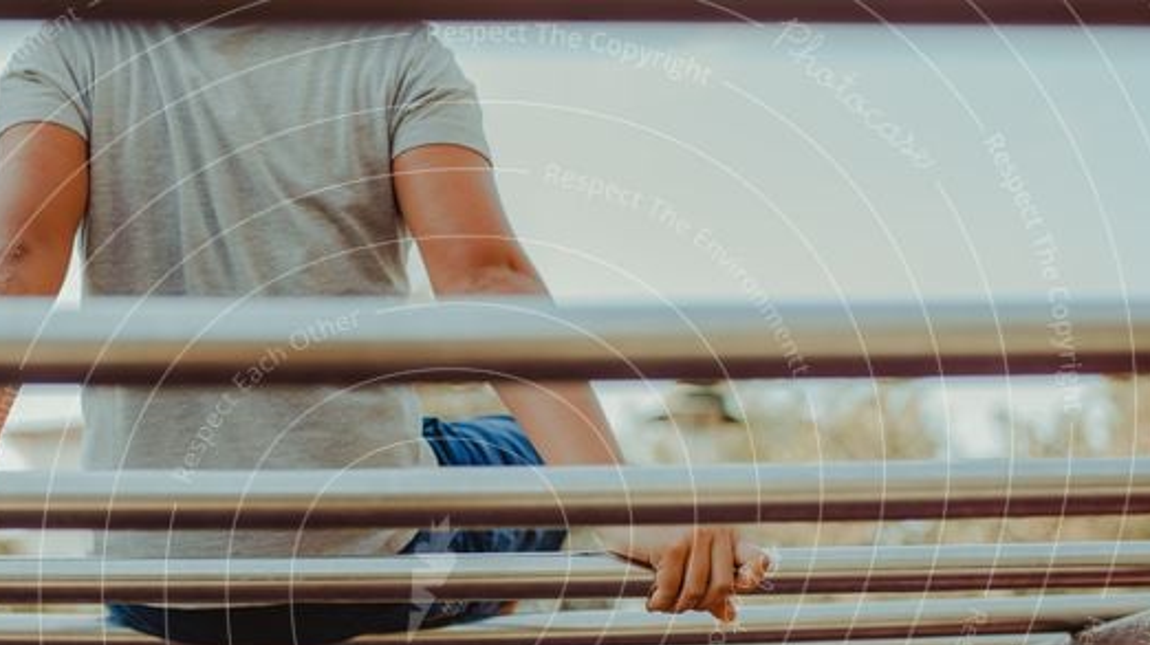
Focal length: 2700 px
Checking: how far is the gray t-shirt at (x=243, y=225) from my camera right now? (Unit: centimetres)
281.6
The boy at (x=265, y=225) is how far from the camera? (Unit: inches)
110.9
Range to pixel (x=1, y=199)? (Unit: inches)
103.6
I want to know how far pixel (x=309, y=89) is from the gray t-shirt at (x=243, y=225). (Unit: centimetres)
15.6
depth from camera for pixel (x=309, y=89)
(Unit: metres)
2.791
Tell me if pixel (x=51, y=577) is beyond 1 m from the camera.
yes
